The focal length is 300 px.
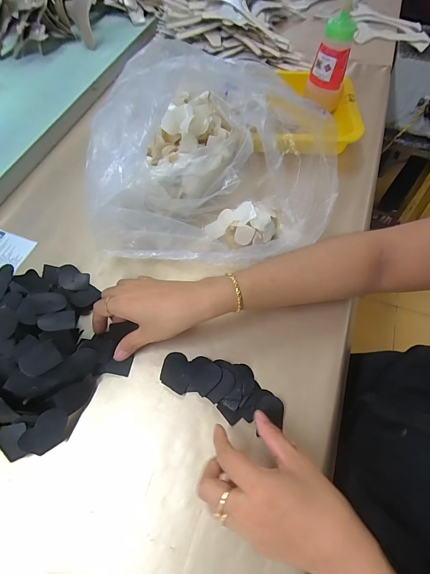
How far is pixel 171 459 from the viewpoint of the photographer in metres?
0.30

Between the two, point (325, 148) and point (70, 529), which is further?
point (325, 148)

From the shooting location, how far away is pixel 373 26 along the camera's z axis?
0.69 m

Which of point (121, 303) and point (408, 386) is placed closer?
point (121, 303)

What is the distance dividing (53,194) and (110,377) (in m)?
0.30

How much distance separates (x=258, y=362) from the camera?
0.35 m

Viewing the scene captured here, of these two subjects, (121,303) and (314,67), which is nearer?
(121,303)

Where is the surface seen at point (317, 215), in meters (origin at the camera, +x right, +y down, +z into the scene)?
(0.139, -0.095, 0.400)

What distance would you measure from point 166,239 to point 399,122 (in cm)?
77.3

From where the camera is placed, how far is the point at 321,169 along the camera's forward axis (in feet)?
1.29

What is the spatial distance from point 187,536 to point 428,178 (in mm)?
1234

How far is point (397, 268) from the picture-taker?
0.990 feet

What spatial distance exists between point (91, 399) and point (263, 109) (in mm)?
418

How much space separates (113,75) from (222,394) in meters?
0.60

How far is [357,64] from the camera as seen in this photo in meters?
0.64

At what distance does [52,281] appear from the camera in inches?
15.10

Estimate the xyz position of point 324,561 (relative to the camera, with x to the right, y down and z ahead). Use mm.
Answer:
(78, 196, 205)

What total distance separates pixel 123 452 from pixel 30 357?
0.13m

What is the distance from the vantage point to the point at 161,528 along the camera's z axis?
27.6cm

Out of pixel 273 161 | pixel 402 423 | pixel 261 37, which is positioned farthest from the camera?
pixel 261 37

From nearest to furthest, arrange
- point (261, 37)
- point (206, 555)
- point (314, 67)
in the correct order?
point (206, 555), point (314, 67), point (261, 37)

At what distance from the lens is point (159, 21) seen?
0.65 m

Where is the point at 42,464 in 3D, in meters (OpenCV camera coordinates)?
(-0.173, 0.179, 0.307)
